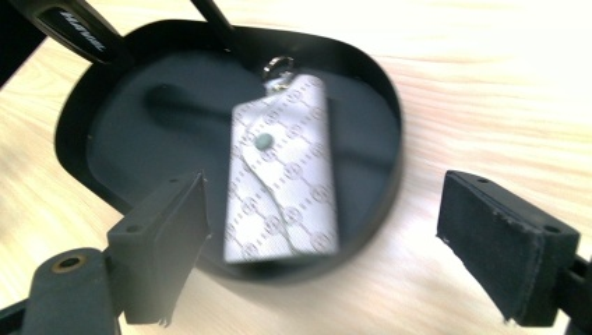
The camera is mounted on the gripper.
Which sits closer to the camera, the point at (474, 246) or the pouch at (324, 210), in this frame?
the point at (474, 246)
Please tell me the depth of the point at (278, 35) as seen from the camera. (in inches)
8.1 in
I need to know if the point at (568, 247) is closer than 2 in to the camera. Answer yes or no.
no
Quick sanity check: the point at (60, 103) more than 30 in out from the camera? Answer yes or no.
no
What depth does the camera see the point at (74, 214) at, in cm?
24.4 cm
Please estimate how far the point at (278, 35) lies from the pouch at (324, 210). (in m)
0.128 m
